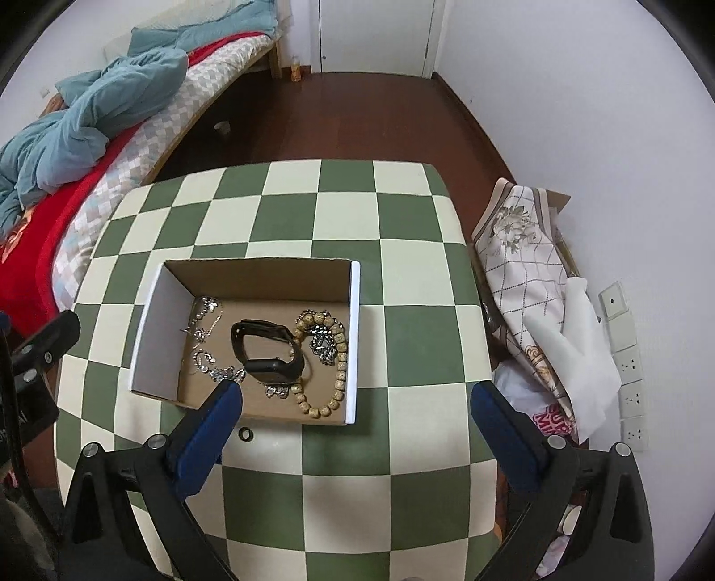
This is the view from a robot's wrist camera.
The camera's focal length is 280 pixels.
[request] From where this photo was taken, how far away is the green-and-cream checkered table at [402, 277], in centimetres?
[reply] 28.4
[request] Give me the direct distance from the spot at pixel [180, 310] to the green-and-cream checkered table at [402, 277]. Report lengths in centimetres.
[reply] 23.1
[request] Of the spot at pixel [144, 440] and the spot at pixel [358, 96], which sits deeper in the scene?
[reply] spot at pixel [358, 96]
[request] Say the depth of the spot at pixel [229, 181]. Report lengths in centimetres.
[reply] 34.4
[request] Distance from the spot at pixel [229, 181] to the spot at pixel [144, 440], in centimetres?
[reply] 35.5
[request] How far back from the lens is the spot at pixel [141, 244], in centimetres?
[reply] 29.7
